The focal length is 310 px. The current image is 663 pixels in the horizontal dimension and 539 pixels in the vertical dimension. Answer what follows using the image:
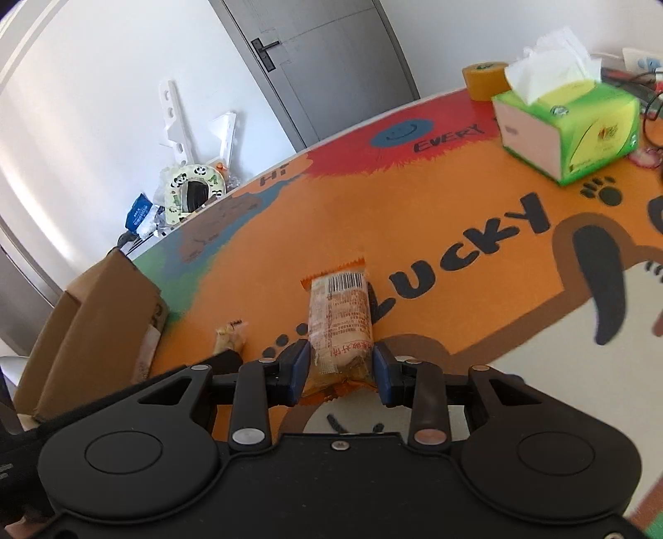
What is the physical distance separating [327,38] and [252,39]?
16.86 inches

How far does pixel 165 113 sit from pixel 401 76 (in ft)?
4.735

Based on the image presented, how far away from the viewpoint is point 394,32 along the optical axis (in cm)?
138.2

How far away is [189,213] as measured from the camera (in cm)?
159.9

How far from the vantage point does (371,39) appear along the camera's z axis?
1.433 m

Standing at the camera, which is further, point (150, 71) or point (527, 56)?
point (150, 71)

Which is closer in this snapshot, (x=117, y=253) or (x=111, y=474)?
(x=111, y=474)

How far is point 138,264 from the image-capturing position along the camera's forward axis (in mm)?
521

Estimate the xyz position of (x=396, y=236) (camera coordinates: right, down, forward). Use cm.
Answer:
(4.5, -3.0, 24.6)

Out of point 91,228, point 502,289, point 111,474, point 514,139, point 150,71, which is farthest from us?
point 91,228

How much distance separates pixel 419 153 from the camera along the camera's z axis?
0.332 meters

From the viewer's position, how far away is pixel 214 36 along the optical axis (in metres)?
1.260

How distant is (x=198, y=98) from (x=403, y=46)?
123.5 cm

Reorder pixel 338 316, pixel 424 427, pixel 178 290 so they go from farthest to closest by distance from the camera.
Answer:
pixel 178 290
pixel 338 316
pixel 424 427

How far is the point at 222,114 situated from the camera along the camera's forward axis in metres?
1.568

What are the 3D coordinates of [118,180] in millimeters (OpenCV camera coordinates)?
(-1514, -636, 1645)

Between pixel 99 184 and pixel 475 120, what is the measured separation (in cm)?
229.6

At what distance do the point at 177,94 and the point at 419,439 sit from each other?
2006 millimetres

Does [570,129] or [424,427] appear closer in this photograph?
[424,427]

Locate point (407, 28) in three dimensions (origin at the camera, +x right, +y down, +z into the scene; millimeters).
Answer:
(350, -1291, 1229)

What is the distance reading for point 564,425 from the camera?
1.99 inches

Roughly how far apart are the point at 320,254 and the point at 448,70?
136.2 centimetres

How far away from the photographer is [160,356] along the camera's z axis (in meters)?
0.270
